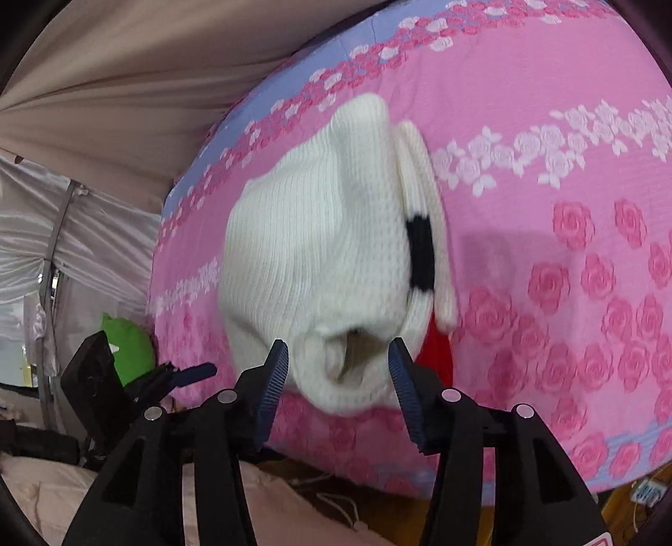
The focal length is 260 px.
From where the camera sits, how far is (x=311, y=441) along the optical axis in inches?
8.56

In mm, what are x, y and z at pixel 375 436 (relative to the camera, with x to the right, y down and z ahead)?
(31, 124, 182)

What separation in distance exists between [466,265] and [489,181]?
7.1 centimetres

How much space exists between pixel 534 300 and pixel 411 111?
21.3 centimetres

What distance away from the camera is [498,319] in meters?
0.149

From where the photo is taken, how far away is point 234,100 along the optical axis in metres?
0.567

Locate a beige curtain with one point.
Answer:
(139, 76)

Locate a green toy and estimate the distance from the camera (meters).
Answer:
(126, 349), 0.523 meters

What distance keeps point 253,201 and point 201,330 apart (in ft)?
0.905

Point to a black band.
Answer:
[422, 252]

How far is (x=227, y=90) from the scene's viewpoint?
20.33 inches

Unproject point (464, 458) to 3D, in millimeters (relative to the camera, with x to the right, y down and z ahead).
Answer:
(33, 45, 49)

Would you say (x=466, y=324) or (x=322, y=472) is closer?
(x=466, y=324)

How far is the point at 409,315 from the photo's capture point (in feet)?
0.469

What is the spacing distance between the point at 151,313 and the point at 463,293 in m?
0.872

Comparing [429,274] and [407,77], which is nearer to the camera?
[429,274]

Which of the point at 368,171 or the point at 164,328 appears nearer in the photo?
the point at 368,171

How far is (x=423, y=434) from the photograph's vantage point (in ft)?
0.215

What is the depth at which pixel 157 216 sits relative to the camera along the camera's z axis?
81.5cm

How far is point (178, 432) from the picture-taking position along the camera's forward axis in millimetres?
60
